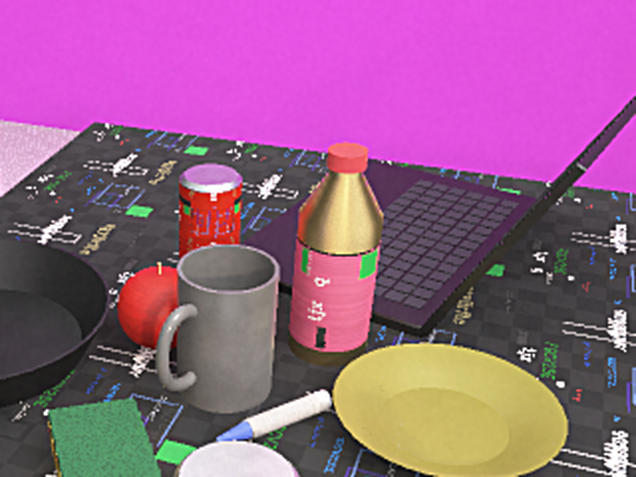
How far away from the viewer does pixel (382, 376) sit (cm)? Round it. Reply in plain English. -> Pixel (382, 376) sits about 78 centimetres away.
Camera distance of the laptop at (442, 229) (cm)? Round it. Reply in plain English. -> The depth is 102 centimetres.
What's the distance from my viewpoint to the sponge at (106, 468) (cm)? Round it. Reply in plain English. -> Close to 61 centimetres.
